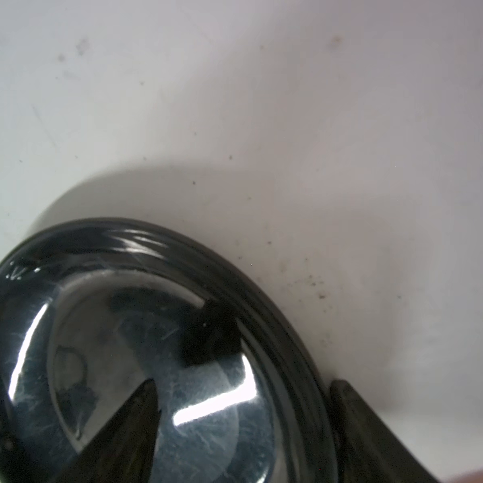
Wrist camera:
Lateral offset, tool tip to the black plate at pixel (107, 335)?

Close to 51 mm to the left.

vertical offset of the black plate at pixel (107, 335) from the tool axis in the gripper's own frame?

10 mm up relative to the gripper axis.

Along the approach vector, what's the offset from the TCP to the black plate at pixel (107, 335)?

Approx. 16 mm.

